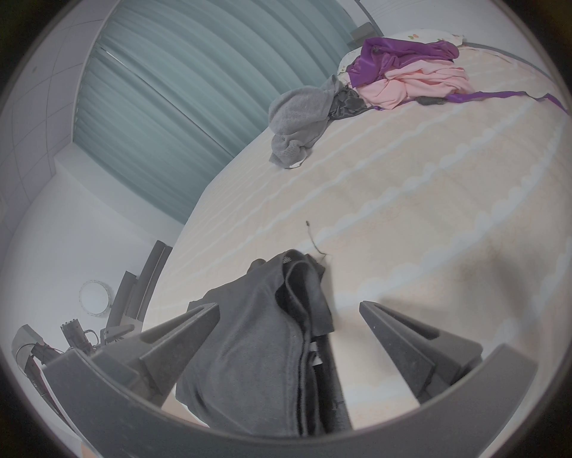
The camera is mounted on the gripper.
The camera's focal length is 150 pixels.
What's the camera depth reading for the spot at pixel 385,165? Give it in centimeters. Leave out the unit.
Answer:
16.3
depth of the spot at pixel 205,143
Give it in centimeters. Leave out the unit.
Answer:
139.8
Which is nearer to us in this shot, the spot at pixel 341,338 or the spot at pixel 229,144?
Answer:
spot at pixel 341,338
Distance from camera: which is greater, the spot at pixel 325,139 or the spot at pixel 353,222?
Answer:
spot at pixel 325,139
I'd like to know the distance between the spot at pixel 229,144 and the spot at pixel 385,165. Give it in centimeters. Leave out the unit.
Answer:
164.8
Depth of the spot at pixel 257,256 from the viewer? Give it in centimeters. Leave out the unit.
Answer:
23.7
